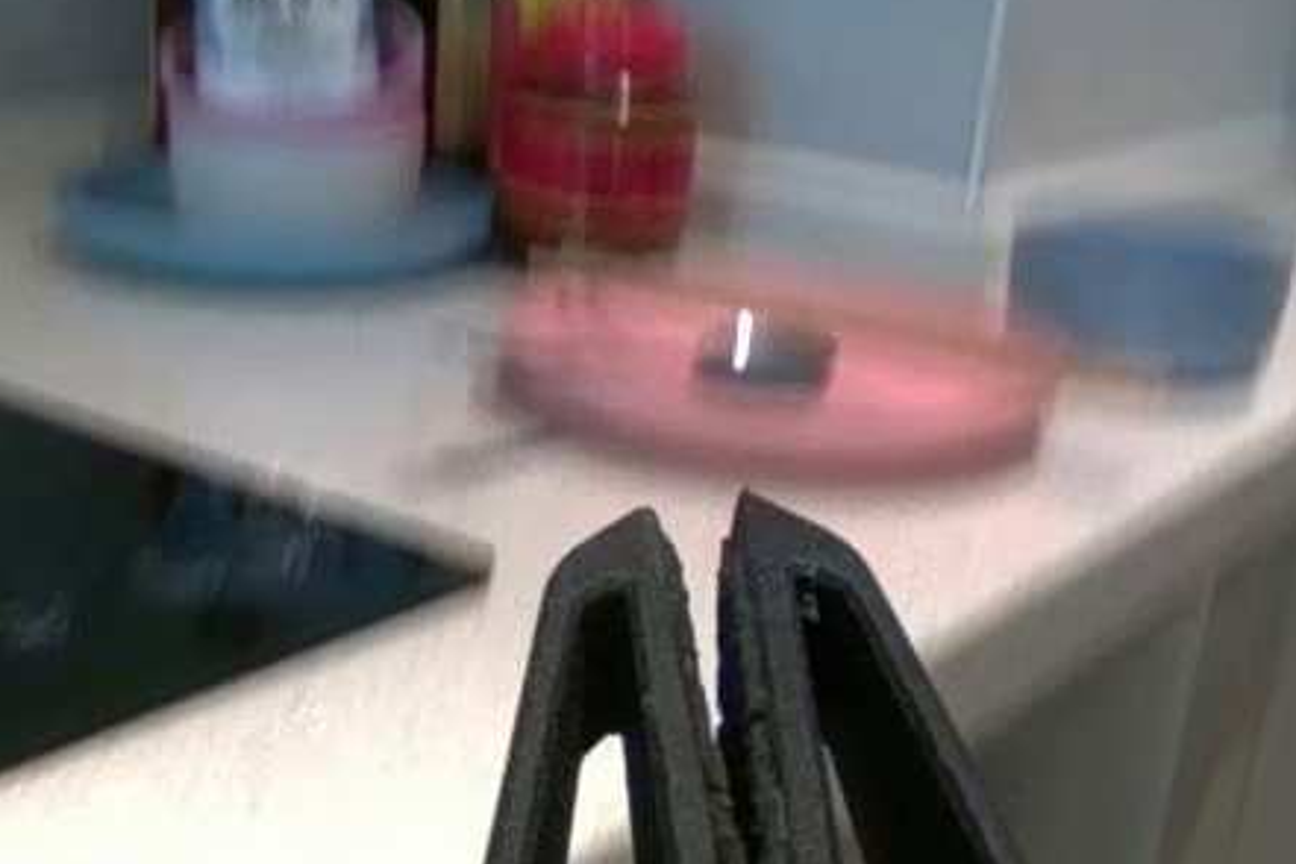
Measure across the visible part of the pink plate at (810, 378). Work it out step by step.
Real size: about 18.6 cm
Opposite edges: (499, 349), (1049, 401)
Size in pixels = sqrt((1049 - 499)^2 + (401 - 349)^2) = 552 px
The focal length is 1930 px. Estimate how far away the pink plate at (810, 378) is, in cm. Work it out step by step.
Distance from the camera = focal length * real size / size in pixels = 1930 * 18.6 / 552 = 65.0 cm
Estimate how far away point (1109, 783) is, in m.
0.852
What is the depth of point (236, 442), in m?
0.605
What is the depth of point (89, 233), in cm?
77.5
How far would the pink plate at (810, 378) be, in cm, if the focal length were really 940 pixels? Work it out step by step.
Distance from the camera = focal length * real size / size in pixels = 940 * 18.6 / 552 = 31.7 cm
